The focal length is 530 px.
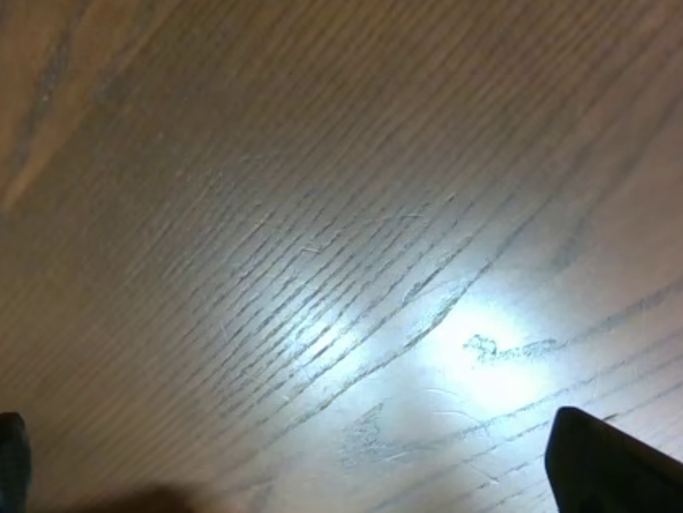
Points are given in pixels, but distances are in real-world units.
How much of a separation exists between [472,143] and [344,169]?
0.161 ft

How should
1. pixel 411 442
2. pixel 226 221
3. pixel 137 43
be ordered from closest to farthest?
pixel 137 43
pixel 226 221
pixel 411 442

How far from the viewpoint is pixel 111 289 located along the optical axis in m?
0.220

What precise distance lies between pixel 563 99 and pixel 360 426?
0.166 meters

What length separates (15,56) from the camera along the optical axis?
7.14 inches

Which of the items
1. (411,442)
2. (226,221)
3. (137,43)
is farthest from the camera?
(411,442)

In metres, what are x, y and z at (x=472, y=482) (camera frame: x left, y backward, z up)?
(-0.066, -0.275, -0.116)

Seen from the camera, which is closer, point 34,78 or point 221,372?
point 34,78

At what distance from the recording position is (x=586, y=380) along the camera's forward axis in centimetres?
25.4

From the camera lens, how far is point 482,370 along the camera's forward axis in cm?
24.8

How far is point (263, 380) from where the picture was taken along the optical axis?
0.799ft

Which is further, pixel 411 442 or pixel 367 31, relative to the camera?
pixel 411 442

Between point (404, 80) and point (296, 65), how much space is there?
40 mm

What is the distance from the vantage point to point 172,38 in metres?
0.183

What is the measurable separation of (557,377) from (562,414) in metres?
0.169

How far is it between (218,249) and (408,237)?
0.078 m

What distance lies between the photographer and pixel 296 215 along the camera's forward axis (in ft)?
0.698

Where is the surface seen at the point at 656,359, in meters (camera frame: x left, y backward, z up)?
(-0.140, -0.250, -0.046)

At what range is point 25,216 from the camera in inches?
8.07

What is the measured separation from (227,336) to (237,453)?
0.069 m

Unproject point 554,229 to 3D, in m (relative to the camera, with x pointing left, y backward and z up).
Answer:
(-0.085, -0.223, 0.011)

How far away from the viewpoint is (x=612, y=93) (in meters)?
0.203
